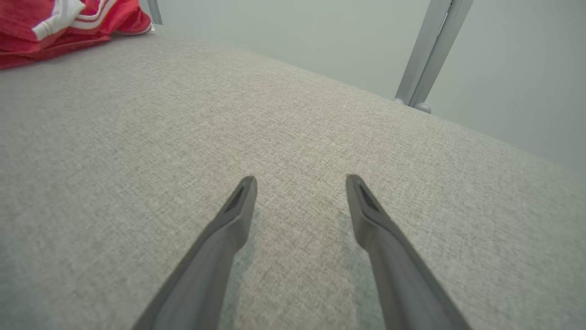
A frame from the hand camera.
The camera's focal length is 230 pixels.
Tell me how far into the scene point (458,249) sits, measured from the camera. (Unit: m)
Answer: Approximately 0.105 m
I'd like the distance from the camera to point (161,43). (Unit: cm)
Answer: Approximately 30.8 cm
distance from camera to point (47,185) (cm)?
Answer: Approximately 11.5 cm
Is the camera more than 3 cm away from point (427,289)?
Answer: Yes
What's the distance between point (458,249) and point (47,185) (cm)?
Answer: Approximately 21.1 cm
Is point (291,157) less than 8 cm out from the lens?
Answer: No
